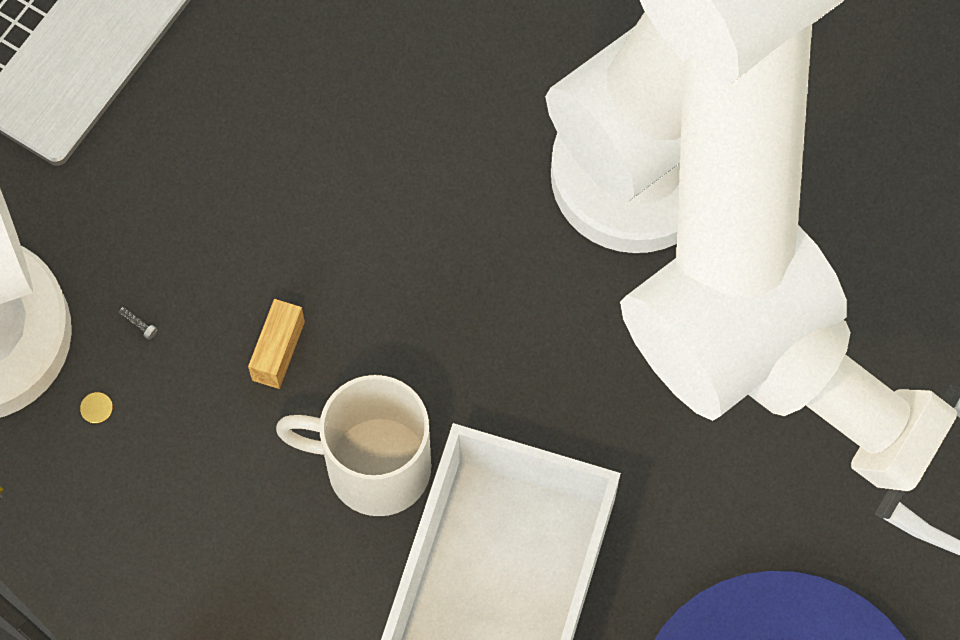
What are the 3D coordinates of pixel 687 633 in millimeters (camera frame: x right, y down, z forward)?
(154, 233, 1666)

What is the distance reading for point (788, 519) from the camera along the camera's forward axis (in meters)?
1.713

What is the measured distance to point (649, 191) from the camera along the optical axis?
5.717 ft

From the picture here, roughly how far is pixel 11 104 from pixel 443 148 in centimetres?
35.3

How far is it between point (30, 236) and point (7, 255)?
0.245m

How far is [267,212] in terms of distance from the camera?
5.907 feet

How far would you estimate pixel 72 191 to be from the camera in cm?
180.7

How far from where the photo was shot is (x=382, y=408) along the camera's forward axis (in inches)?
67.34

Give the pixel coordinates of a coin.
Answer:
(96, 407)

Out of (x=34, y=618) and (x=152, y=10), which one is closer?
(x=34, y=618)

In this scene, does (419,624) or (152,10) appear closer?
(419,624)

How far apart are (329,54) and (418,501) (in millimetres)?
390

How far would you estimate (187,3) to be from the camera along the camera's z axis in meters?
1.862

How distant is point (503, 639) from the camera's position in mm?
1677

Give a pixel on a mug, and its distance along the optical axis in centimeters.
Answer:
(370, 444), 172.9 centimeters

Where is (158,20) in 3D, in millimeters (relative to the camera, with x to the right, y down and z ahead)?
(-265, -247, 1847)

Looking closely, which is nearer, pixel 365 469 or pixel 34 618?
pixel 34 618

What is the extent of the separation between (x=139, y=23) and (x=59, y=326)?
0.914 feet

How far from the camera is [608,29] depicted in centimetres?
185.9
